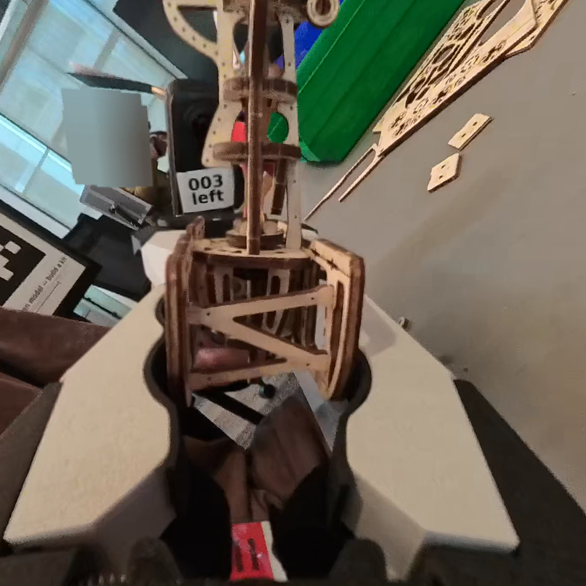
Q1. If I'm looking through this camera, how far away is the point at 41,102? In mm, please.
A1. 4746 millimetres

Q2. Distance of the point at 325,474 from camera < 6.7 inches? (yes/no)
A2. no

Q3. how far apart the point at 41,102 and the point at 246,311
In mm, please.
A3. 5888 millimetres

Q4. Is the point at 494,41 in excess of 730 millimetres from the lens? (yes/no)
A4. no

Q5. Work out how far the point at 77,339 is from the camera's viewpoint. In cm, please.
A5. 39.2 centimetres

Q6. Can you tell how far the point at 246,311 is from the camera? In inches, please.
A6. 4.0 inches

